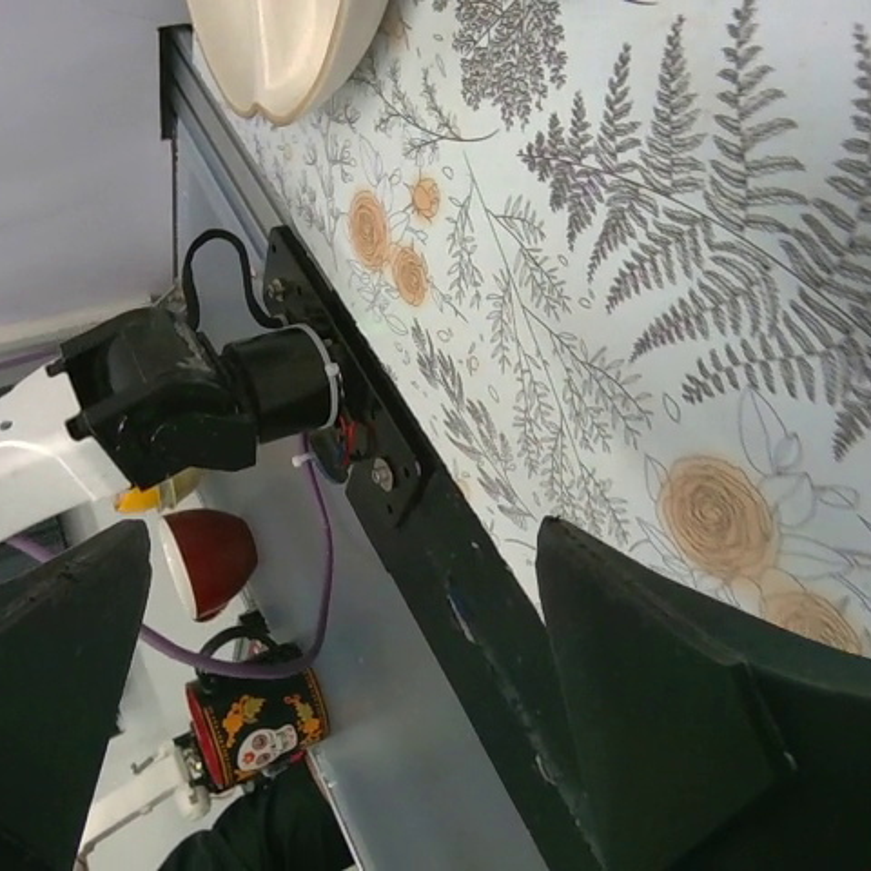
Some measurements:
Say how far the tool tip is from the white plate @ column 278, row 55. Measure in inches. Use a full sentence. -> From the end effector fingertips to the white plate @ column 278, row 55 it is 10.4 inches.
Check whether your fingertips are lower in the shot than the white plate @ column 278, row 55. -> Yes.
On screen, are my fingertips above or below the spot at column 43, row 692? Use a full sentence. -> The fingertips appear above the spot at column 43, row 692 in the picture.
